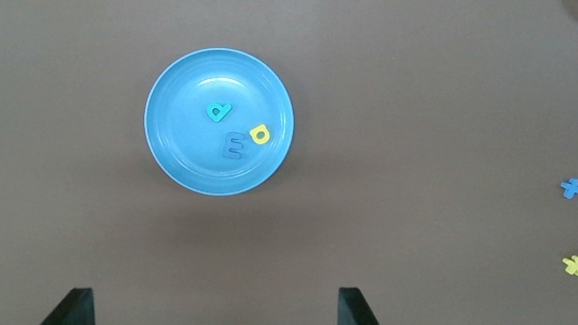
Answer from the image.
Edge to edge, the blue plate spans 0.196 m.
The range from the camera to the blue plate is 0.566 m.
